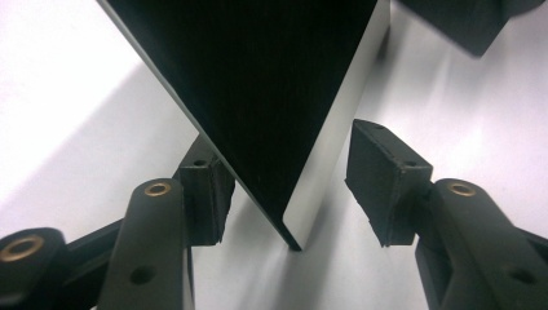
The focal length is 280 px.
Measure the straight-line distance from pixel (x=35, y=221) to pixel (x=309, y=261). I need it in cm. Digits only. 10.7
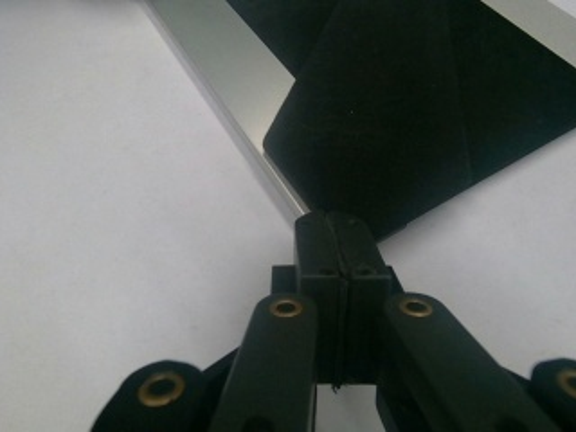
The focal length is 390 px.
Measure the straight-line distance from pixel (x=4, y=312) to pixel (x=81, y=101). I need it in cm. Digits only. 8.1
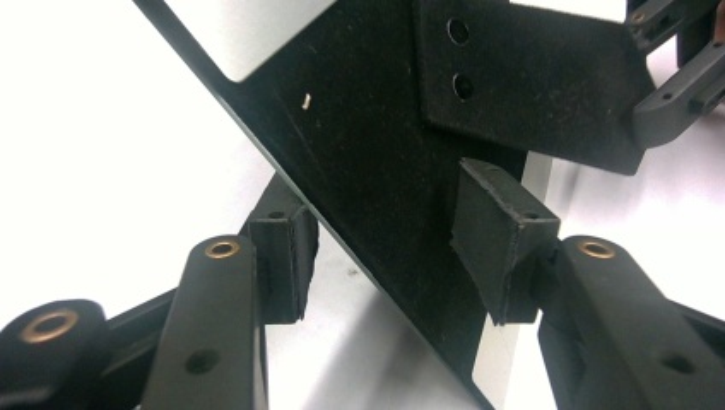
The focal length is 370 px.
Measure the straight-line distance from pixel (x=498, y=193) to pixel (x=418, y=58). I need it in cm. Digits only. 4.7
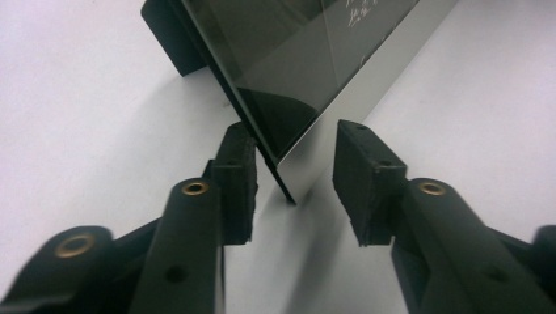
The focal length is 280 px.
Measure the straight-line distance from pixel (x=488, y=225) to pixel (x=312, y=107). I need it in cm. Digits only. 7.7
